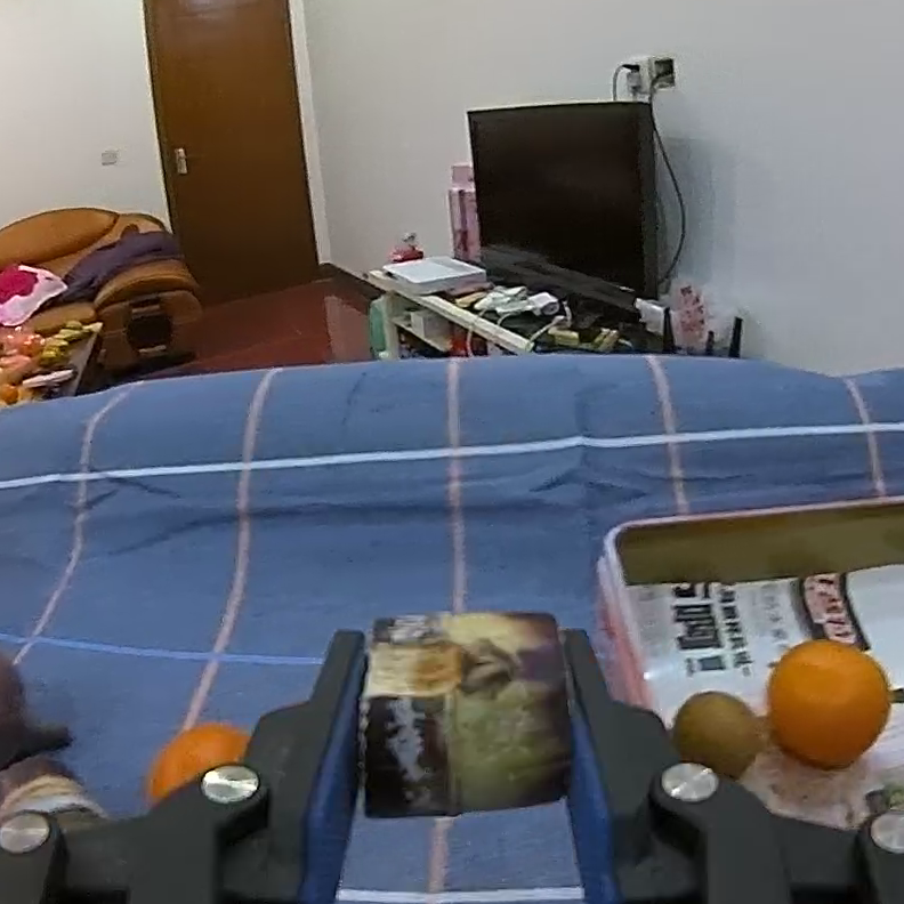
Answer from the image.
the printed block measured width: 0.029 m
closer to camera (the tin tray vs the printed block): the printed block
